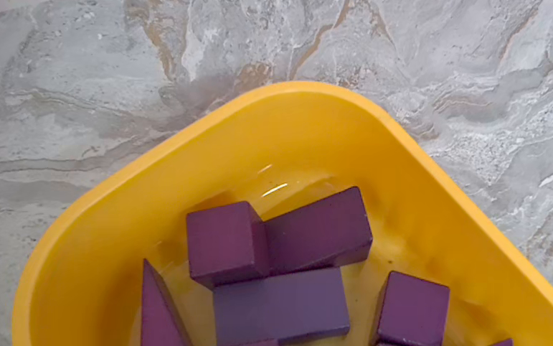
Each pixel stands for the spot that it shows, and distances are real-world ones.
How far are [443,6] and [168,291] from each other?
0.246 m

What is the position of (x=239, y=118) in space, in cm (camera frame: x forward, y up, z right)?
(21.7, 2.1, -1.4)

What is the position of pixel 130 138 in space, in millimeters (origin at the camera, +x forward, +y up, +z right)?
(288, 16, -76)

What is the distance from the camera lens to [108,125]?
0.292 meters

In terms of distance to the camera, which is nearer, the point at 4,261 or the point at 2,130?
the point at 4,261

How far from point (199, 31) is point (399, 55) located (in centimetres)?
12.5

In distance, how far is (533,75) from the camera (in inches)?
11.76

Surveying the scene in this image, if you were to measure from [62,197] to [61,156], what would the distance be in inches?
0.91

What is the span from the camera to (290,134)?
23.5cm

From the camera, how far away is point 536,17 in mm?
321

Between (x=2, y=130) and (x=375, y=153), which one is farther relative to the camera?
(x=2, y=130)

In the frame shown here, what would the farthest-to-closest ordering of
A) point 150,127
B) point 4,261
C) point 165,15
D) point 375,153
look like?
point 165,15 → point 150,127 → point 4,261 → point 375,153

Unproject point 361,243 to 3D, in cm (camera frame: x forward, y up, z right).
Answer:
(22.7, -3.2, 4.2)

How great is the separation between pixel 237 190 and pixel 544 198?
0.574ft

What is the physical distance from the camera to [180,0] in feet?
1.093

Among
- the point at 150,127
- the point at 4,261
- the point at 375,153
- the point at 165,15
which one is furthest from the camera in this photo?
the point at 165,15

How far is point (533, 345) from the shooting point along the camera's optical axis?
19.0cm

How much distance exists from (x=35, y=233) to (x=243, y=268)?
0.114 metres

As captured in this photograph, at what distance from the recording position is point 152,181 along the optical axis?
211mm

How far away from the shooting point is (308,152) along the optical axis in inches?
9.73

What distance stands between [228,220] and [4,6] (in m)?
0.222

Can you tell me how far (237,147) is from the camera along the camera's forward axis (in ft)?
0.749
